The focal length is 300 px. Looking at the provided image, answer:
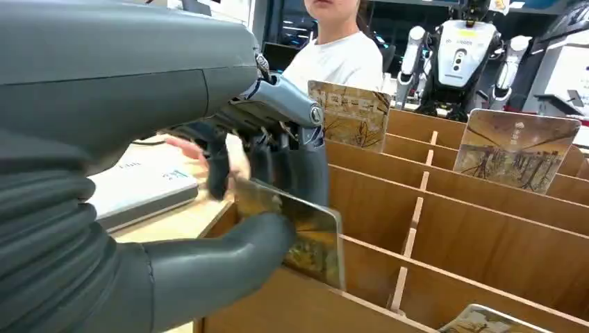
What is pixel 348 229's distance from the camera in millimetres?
202

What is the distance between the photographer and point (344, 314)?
0.430 ft

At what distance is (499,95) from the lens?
1.645 meters

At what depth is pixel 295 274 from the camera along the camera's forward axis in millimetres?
135

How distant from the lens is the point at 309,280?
0.437ft

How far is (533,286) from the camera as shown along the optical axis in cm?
16.8

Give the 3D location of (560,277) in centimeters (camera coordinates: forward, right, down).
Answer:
(16.2, 14.3, 6.0)

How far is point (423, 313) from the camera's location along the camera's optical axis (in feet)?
0.477

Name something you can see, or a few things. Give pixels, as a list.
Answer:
- brown-and-gold illustrated card [305,232]

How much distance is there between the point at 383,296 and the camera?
152 millimetres
